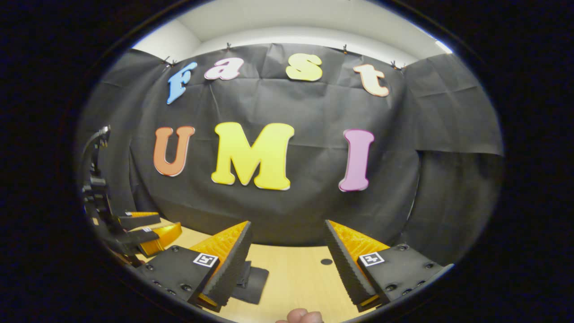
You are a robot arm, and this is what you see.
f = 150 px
the surface at (354, 225) range from camera	0.657 m
measured depth of the surface at (275, 159)	0.614 m
the surface at (254, 105) observed depth	0.622 m
Euclidean the surface at (254, 105)–the surface at (224, 222)	0.673 m
sensor-to-surface at (224, 222) distance	0.617 m
